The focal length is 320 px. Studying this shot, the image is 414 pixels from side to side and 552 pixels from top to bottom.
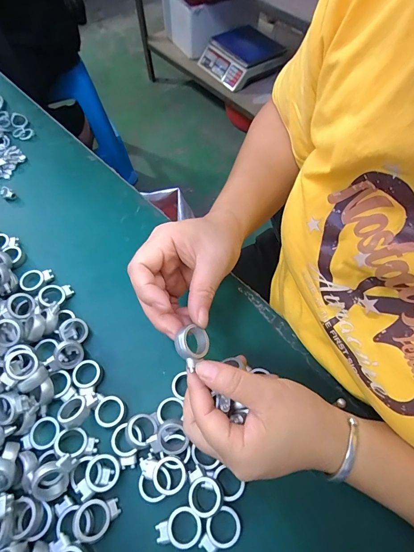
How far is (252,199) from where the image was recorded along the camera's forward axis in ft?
1.015

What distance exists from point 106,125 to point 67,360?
3.594ft

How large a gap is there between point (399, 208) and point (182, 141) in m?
1.415

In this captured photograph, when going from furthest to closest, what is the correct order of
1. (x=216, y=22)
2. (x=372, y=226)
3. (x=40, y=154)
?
(x=216, y=22) > (x=40, y=154) > (x=372, y=226)

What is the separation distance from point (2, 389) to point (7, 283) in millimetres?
116

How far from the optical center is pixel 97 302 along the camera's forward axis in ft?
1.147

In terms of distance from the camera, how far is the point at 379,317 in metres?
0.212

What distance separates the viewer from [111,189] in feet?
1.398

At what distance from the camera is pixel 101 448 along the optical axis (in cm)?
27.4

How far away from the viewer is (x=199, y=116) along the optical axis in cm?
151.8

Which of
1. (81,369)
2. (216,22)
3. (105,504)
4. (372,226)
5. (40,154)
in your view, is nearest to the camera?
(372,226)

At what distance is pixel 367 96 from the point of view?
0.185 metres

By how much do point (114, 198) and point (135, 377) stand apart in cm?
23.3

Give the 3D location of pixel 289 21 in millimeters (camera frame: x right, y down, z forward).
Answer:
(239, -737, 933)

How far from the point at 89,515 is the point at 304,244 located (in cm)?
26.7

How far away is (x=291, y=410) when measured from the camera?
20.9cm

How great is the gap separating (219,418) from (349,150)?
0.615 feet

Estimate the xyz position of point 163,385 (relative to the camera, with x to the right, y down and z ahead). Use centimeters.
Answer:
(-4.1, 10.3, 30.3)

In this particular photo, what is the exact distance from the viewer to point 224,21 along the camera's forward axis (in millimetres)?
1275

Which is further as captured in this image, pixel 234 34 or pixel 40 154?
pixel 234 34

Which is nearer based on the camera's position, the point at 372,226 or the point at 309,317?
the point at 372,226

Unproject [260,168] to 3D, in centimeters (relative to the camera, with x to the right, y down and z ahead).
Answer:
(5.3, -10.6, 31.8)

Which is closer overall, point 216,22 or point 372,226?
point 372,226
